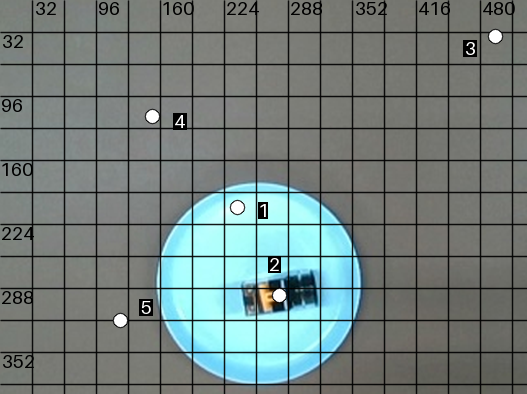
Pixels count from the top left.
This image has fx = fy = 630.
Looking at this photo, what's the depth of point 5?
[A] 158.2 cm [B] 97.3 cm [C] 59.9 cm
[C]
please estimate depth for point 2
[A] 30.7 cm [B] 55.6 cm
[B]
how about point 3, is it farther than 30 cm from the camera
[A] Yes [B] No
[A]
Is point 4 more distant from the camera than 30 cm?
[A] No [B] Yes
[B]
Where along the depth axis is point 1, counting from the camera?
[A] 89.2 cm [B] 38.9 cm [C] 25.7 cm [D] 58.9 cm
[D]
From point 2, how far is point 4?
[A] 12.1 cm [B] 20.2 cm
[B]
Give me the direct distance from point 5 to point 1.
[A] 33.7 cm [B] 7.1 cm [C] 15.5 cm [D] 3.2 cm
[C]
